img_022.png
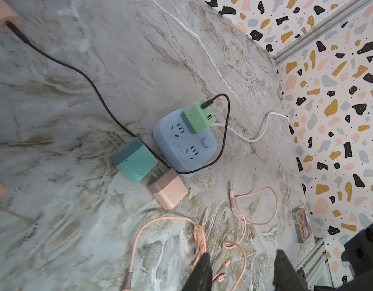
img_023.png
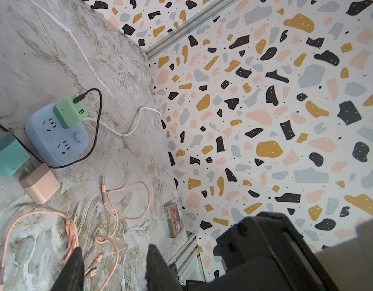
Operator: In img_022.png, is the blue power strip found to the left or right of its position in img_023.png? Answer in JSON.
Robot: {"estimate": "right"}
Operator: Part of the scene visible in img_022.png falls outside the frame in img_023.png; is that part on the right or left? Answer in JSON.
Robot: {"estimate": "left"}
